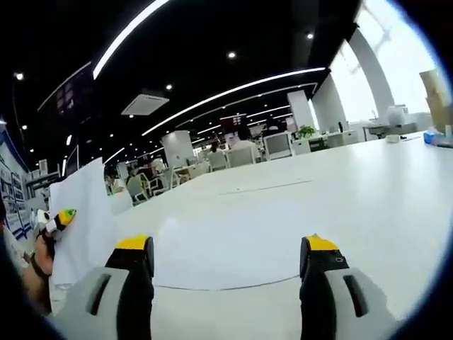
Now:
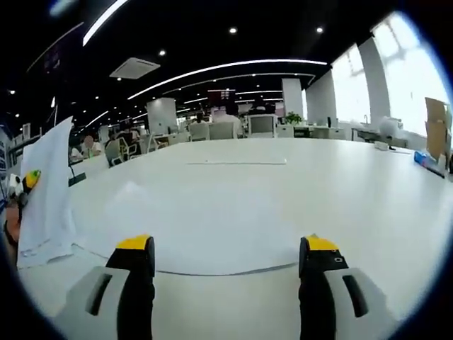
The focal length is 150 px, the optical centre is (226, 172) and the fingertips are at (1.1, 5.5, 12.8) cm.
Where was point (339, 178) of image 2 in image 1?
[358, 183]
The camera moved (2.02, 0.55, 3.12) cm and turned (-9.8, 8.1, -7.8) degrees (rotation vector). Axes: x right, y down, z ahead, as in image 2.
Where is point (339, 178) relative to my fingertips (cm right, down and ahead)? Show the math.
Match in image 1: (358, 183)
Lens distortion: too large to triangulate
Estimated depth ≈ 25.2 cm
Right of the camera ≈ 24.0 cm
Down from the camera ≈ 1.2 cm
From the fingertips = (right, down, depth) − fingertips = (24.0, 1.2, 25.2) − (1.1, 5.5, 12.8) = (22.9, -4.3, 12.4) cm
Would the fingertips close on that exact spot? no
